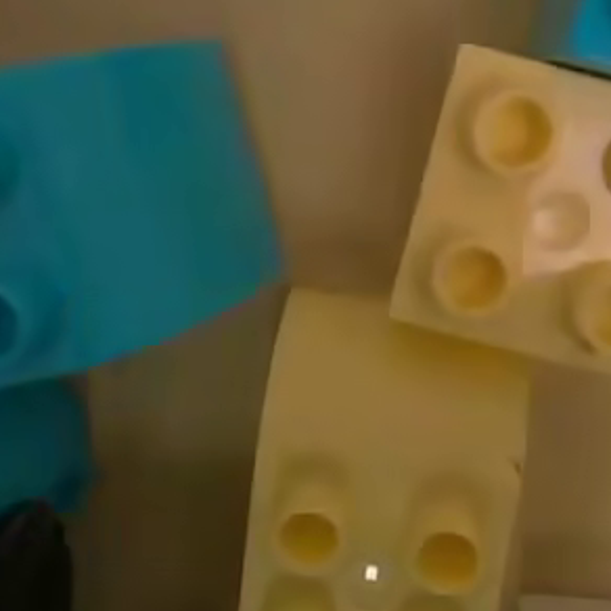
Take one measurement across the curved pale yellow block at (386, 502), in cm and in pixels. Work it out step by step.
Real span: about 3.3 cm
Endpoints: (251, 484), (516, 521)
Span in pixels = sqrt((516 - 251)^2 + (521 - 484)^2) = 268 px
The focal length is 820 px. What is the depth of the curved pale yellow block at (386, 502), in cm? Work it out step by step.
Distance from the camera = focal length * real span / span in pixels = 820 * 3.3 / 268 = 10.1 cm
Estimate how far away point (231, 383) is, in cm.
11.7
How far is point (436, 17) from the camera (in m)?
0.105
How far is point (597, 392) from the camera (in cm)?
11.4
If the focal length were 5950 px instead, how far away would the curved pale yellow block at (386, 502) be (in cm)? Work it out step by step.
Distance from the camera = focal length * real span / span in pixels = 5950 * 3.3 / 268 = 73.3 cm
